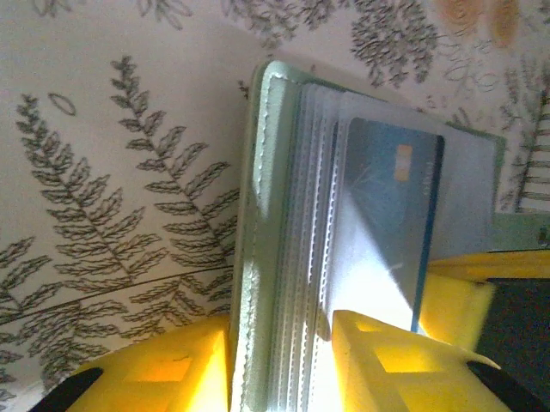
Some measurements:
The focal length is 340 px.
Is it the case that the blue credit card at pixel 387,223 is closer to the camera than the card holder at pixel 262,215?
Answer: no
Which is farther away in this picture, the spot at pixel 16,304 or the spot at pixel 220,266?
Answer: spot at pixel 220,266
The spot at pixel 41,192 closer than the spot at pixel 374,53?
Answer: yes
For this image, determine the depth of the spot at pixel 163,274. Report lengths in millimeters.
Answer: 84
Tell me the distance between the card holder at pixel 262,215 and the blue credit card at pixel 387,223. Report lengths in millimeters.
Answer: 47
